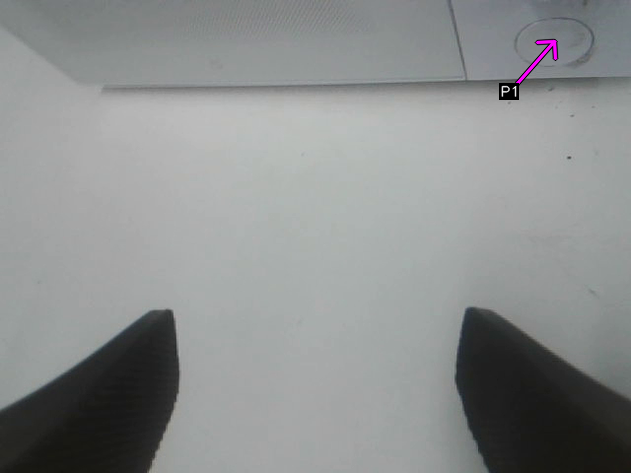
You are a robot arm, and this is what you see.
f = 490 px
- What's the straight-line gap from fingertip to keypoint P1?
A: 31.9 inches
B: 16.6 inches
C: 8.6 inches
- C
